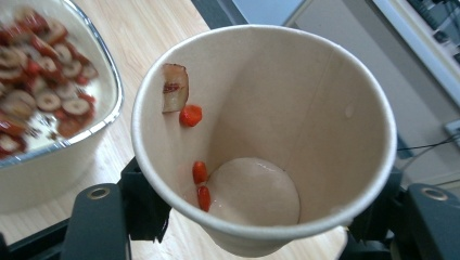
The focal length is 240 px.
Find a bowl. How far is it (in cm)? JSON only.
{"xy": [288, 94], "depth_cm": 11.4}
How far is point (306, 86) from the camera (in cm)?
10.1
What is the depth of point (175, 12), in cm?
45.5
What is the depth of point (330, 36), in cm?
128.8
